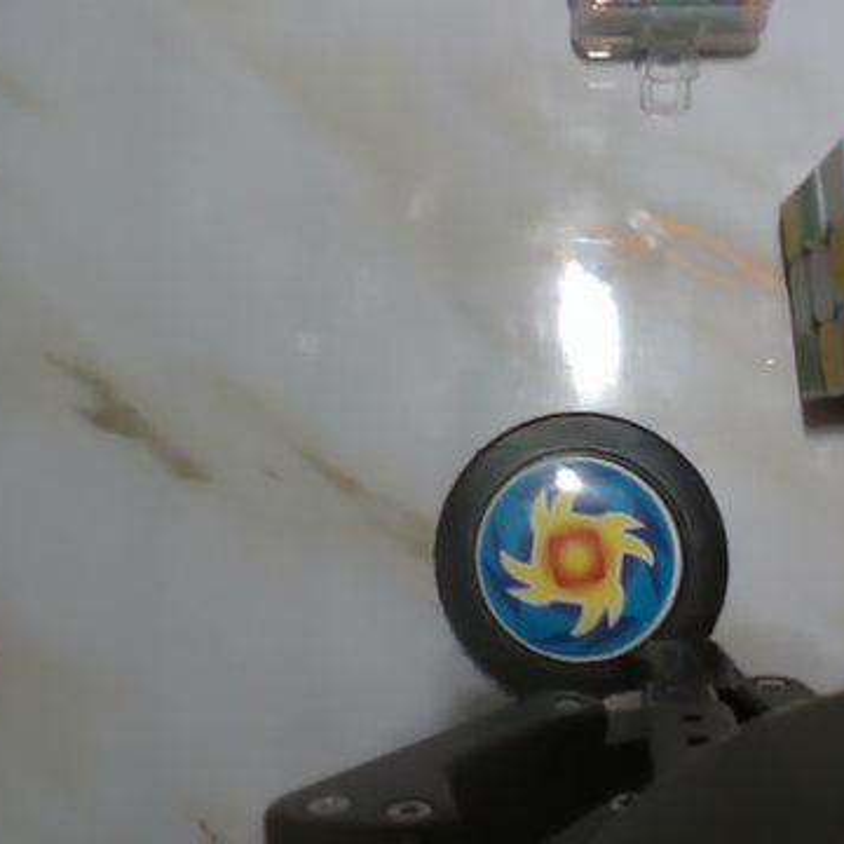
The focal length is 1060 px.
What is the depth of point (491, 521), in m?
0.26
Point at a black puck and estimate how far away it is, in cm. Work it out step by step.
Position in the image: (580, 552)
Endpoints: (434, 553), (725, 553)
Size in the image = 725 − 434 = 291 px
True size ≈ 7.2 cm
Distance from the camera = focal length × true size / size in the image = 1060 × 7.2 / 291 = 26.2 cm
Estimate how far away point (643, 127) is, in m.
0.29
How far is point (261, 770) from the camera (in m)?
0.29
